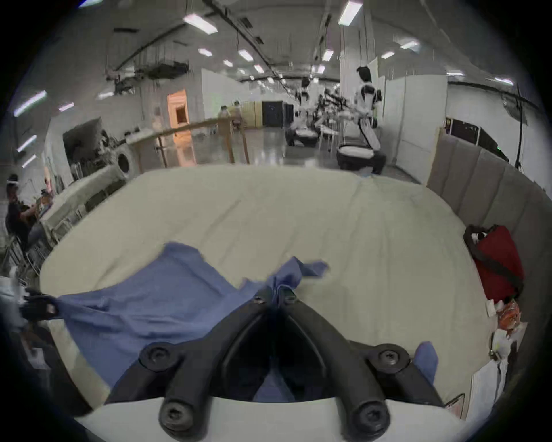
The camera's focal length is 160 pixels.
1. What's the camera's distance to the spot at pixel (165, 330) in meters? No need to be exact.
0.16
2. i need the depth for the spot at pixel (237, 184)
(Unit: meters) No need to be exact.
0.66
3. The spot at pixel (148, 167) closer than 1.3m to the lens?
no
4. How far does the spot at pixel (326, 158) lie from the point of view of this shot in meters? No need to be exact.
2.61
